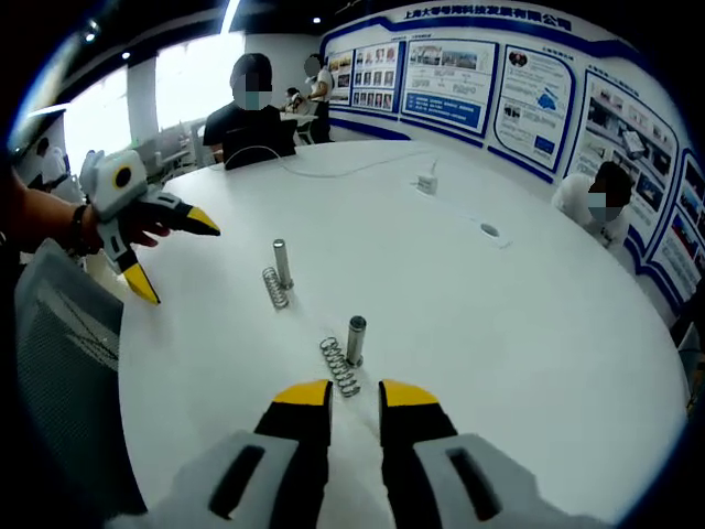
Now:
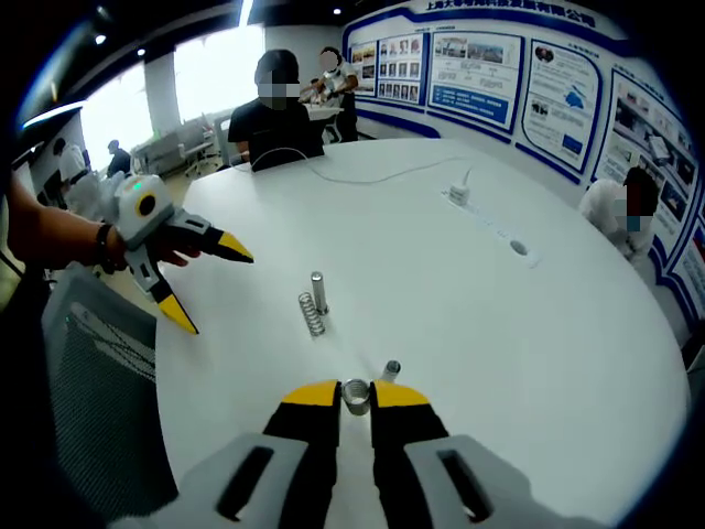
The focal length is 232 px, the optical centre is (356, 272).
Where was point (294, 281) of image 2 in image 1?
[260, 260]
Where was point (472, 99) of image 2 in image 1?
[444, 105]
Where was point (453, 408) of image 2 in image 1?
[432, 379]
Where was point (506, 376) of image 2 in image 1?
[487, 346]
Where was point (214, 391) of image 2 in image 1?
[175, 369]
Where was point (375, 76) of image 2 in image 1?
[350, 85]
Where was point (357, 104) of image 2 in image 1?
[331, 113]
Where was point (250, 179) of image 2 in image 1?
[223, 176]
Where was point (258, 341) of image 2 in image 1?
[222, 316]
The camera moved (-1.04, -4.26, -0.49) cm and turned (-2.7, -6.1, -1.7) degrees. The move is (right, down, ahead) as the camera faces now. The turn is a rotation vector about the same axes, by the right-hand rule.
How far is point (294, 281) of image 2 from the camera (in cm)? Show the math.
In image 1: (260, 260)
Lens distortion: small
With the camera's turn undone = (260, 260) rotated by (2.7, 6.1, 1.7) degrees = (288, 247)
Parallax in y = 247 - 281 = -34 px
Pixels from centre = 247 - 272 = -25 px
Depth = (focal length * move down - pixels from centre * move ahead) / parallax = (232 * (-4.26) - (-25) * (-0.49)) / (-34) = (-988.32 - 12.25) / (-34) = -1000.57 / (-34) = 29.4 cm
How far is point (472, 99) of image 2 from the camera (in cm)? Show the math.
In image 1: (444, 105)
Lens distortion: too large to triangulate
Depth ≈ 165.4 cm
